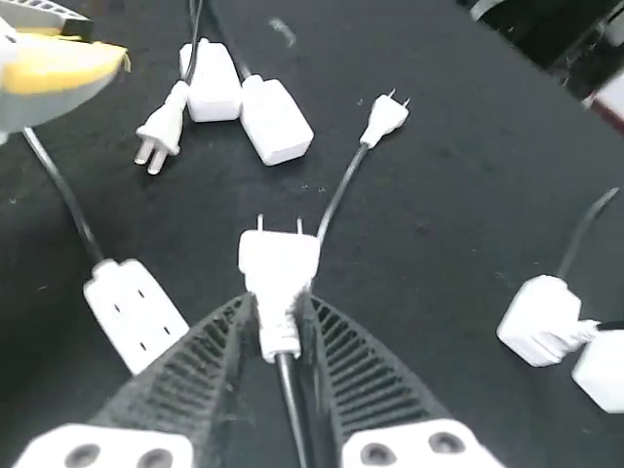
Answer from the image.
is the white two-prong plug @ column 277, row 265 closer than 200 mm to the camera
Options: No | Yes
Yes
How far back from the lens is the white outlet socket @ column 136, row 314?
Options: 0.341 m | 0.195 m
0.195 m
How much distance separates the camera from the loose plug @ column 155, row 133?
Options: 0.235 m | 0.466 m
0.235 m
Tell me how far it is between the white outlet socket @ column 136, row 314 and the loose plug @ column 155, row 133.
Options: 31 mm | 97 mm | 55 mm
97 mm
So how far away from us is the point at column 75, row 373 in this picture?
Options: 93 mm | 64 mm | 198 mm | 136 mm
198 mm
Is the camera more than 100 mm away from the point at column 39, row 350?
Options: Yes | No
Yes
